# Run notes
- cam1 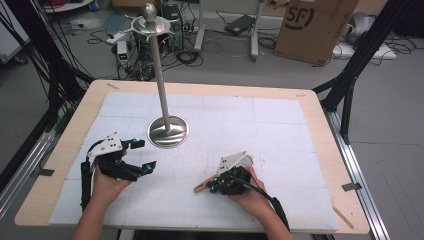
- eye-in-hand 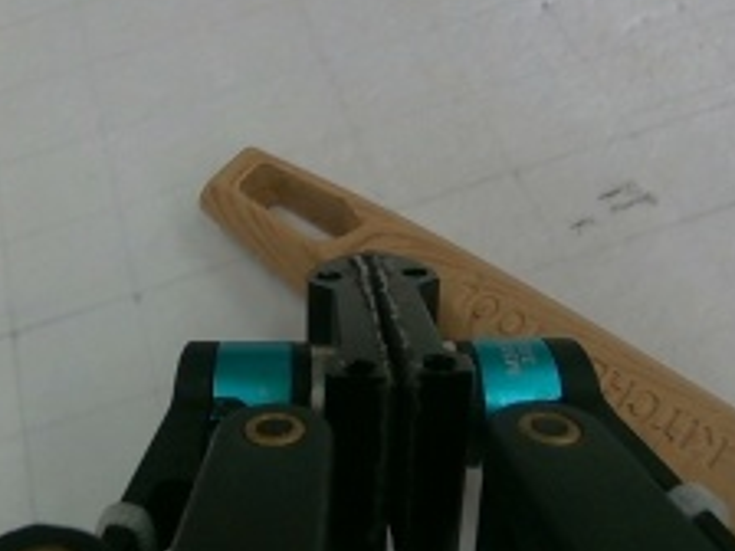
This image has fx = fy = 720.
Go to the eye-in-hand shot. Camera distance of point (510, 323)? ~9.7 centimetres.
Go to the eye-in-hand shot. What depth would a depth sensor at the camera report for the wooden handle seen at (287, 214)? ~13.1 centimetres.
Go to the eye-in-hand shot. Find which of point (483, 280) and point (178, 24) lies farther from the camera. Point (178, 24).
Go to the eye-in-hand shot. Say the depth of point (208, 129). ~14.1 centimetres.
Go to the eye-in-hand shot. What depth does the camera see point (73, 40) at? ~15.5 centimetres.
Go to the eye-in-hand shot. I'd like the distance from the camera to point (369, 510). ~7.5 centimetres.
